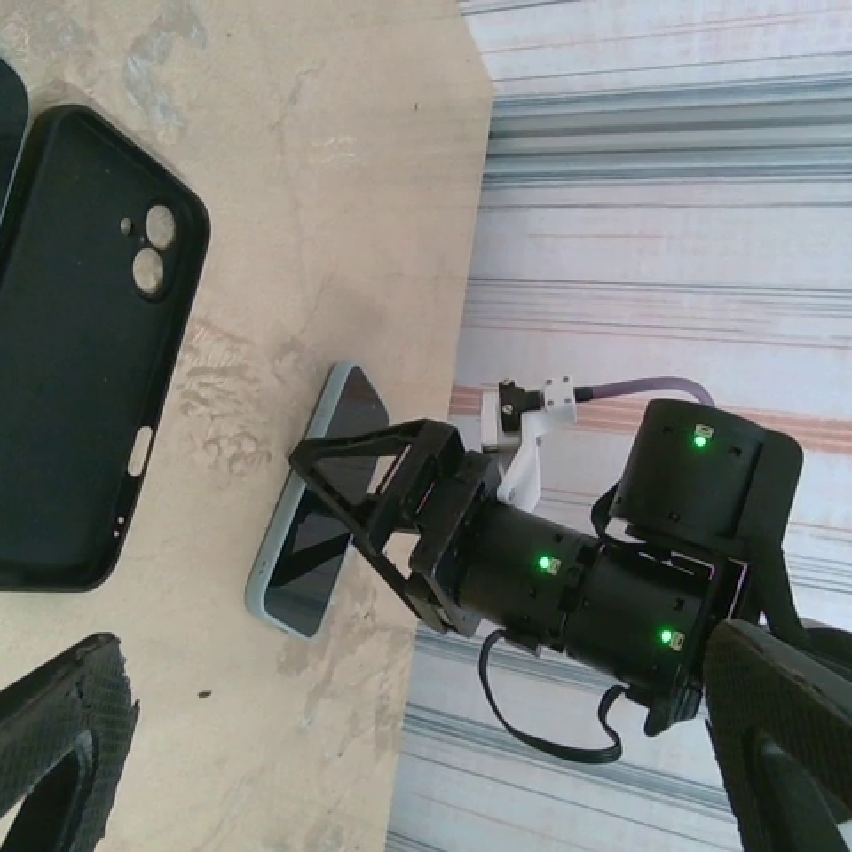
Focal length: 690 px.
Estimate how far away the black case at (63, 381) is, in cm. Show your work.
Real size ≈ 15.1 cm
Opposite edges: (4, 589), (132, 144)
Size in pixels = √((132 - 4)² + (589 - 144)²) = 463 px
Depth = focal length · real size / size in pixels = 690 · 15.1 / 463 = 22.5 cm
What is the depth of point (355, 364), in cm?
39.7
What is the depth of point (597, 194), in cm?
63.9
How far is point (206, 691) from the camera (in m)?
0.318
